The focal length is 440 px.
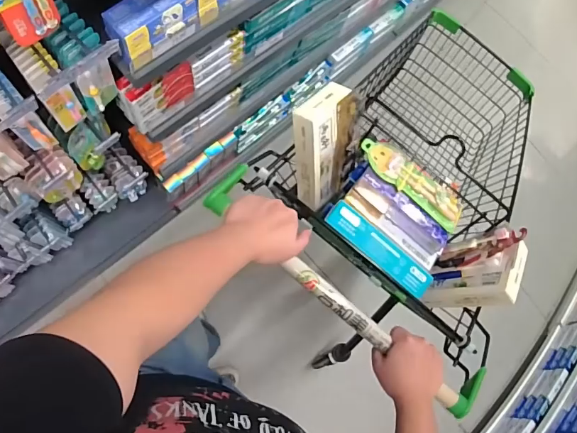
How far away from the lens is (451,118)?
1229mm

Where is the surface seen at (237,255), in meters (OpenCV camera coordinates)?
(-0.056, 0.044, 0.492)

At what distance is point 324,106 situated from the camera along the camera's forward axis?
2.322 ft

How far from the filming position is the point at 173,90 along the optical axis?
0.887 meters

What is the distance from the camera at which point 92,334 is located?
0.897 ft

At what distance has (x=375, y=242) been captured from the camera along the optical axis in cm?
70.7

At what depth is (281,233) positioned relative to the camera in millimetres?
562

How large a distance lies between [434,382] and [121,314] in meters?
0.452

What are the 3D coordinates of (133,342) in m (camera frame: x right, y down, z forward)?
(-0.114, 0.100, 0.312)

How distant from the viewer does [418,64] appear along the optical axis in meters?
1.180

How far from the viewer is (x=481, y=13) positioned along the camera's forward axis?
1917 millimetres

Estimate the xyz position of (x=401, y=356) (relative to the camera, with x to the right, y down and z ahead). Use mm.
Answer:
(162, 191, 567)

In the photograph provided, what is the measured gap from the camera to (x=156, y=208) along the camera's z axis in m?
1.342
